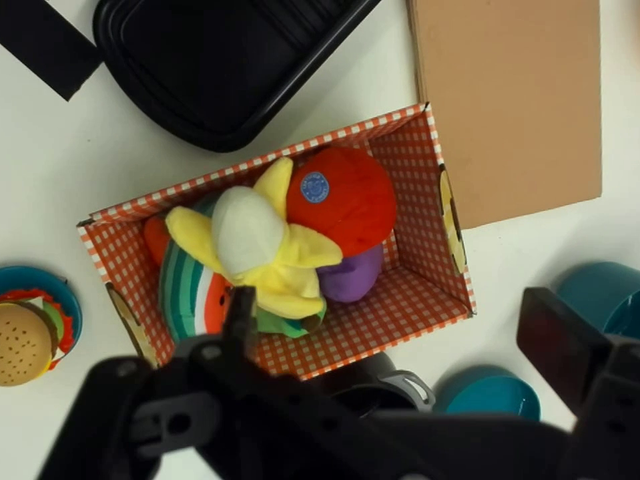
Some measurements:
What is the distance between the camera and the banana plush toy near <257, 242>?
a: 46.0 cm b: 30.9 cm
b
How far does the spot at pixel <491, 51> lie from the point of view of this shot?
a: 44.9 cm b: 22.4 cm
a
depth of the spot at pixel <117, 319>
a: 44.9 cm b: 89.8 cm
a
Can you tell how far the spot at pixel <193, 138> is from the camera?
a: 39.5 cm b: 20.9 cm
a
Pick the farther one: the spot at pixel <606, 25> or the spot at pixel <336, 221>.
a: the spot at pixel <336, 221> b: the spot at pixel <606, 25>
b
